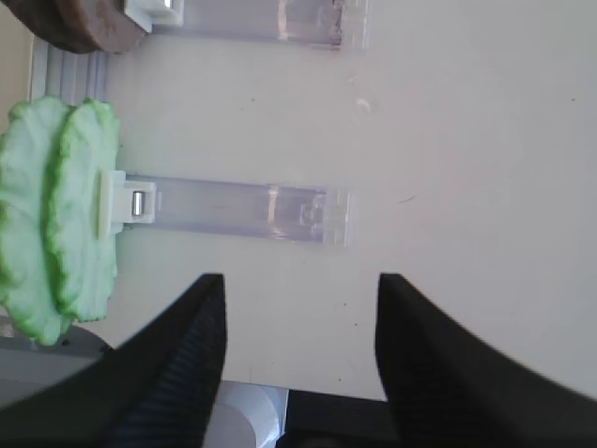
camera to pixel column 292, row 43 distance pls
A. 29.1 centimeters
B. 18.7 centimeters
A. 29.1 centimeters

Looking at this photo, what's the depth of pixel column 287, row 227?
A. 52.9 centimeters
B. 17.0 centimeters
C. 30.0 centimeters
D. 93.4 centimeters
C. 30.0 centimeters

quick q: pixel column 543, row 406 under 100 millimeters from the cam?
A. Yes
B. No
A. Yes

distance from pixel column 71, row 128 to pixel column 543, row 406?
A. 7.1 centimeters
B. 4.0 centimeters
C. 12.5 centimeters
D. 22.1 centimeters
D. 22.1 centimeters

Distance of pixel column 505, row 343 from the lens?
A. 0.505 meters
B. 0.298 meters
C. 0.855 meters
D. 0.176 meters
B. 0.298 meters

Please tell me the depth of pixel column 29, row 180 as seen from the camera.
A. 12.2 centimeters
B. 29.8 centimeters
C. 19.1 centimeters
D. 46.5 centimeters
C. 19.1 centimeters

